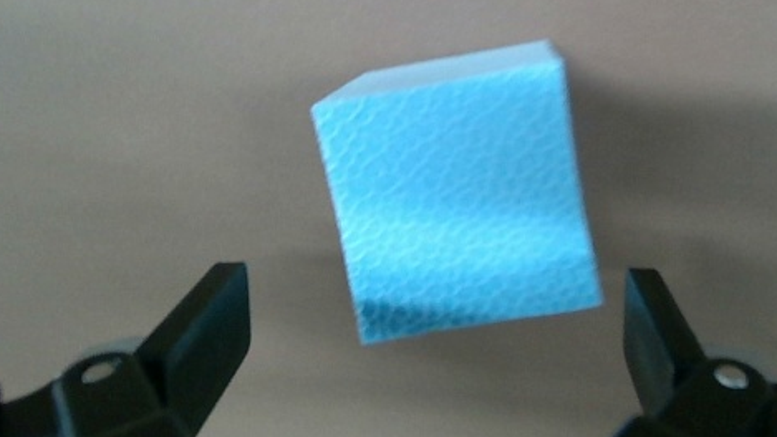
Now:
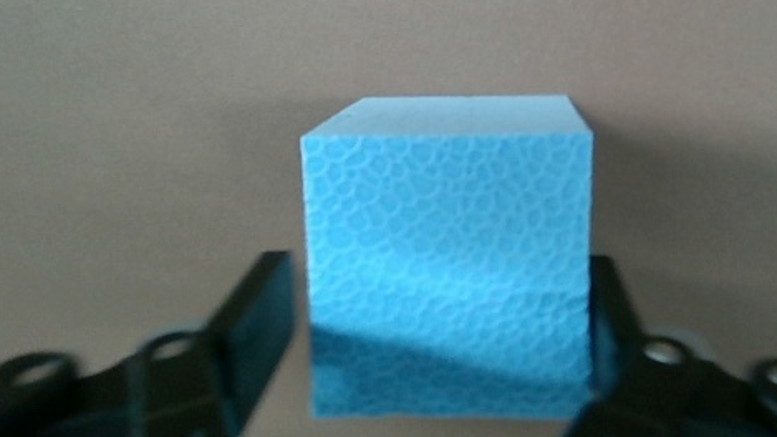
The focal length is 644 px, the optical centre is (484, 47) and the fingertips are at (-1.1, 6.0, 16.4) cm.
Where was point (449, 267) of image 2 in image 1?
[458, 197]
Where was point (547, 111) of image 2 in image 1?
[524, 52]
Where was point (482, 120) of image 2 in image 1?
[467, 68]
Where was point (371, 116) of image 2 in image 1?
[372, 82]
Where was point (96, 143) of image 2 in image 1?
[124, 128]
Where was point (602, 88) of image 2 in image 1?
[576, 38]
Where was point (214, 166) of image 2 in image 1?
[234, 139]
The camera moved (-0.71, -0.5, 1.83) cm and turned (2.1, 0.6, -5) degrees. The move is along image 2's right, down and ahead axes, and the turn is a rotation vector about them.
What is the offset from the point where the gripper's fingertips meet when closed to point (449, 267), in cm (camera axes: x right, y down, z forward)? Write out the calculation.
Same point in image 1: (458, 197)
Lens distortion: small
With the camera's turn undone = (458, 197) rotated by (-2.1, -0.6, 5) degrees = (437, 219)
Parallax in y = 219 - 267 = -48 px
Pixels from centre = 219 - 47 = 172 px
Depth = (focal length × move down - pixels from centre × move ahead) / parallax = (644 × (-0.5) - 172 × 1.83) / (-48) = (-322 - 314.76) / (-48) = -636.76 / (-48) = 13.3 cm
Right of the camera = (x - centre x) × depth / focal length = (449 - 484) × 13.3 / 644 = -0.7 cm
Down from the camera = (y - centre y) × depth / focal length = (267 - 47) × 13.3 / 644 = 4.5 cm
Offset = (right, down, depth) - fingertips = (-0.7, 4.5, 13.3) - (-1.1, 6.0, 16.4) = (0.4, -1.5, -3.1) cm
Between the fingers? maybe
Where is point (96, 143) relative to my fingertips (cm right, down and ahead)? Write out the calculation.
Same point in image 1: (124, 128)
Lens distortion: small
With the camera's turn undone = (124, 128) rotated by (-2.1, -0.6, 5) degrees = (107, 120)
Parallax in y = 120 - 143 = -23 px
Pixels from centre = 120 - 47 = 73 px
Depth = (focal length × move down - pixels from centre × move ahead) / parallax = (644 × (-0.5) - 73 × 1.83) / (-23) = (-322 - 133.59) / (-23) = -455.59 / (-23) = 19.8 cm
Right of the camera ≈ -12.1 cm
Down from the camera ≈ 3.0 cm
Offset = (right, down, depth) - fingertips = (-12.1, 3.0, 19.8) - (-1.1, 6.0, 16.4) = (-11.0, -3.0, 3.4) cm
Between the fingers? no
